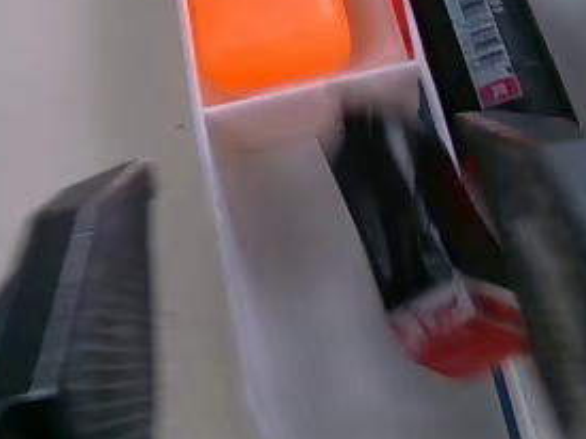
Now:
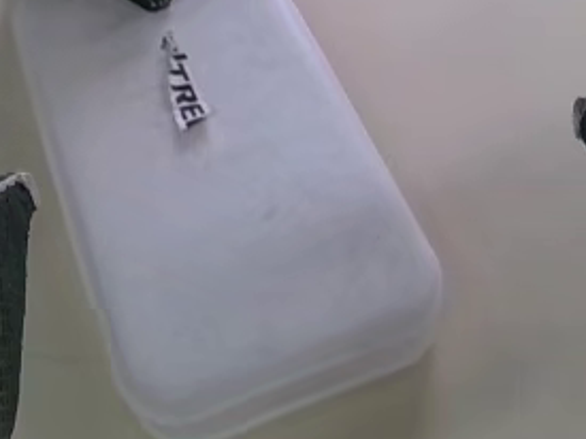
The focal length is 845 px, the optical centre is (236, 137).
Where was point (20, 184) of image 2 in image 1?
on the gripper
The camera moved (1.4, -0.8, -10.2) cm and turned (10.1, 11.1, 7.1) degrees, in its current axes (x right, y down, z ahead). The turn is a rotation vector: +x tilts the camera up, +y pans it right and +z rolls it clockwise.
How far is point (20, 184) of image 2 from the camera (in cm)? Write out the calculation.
In image 1: it moves with the camera, so can't triangulate
Estimated depth ≈ 10.2 cm
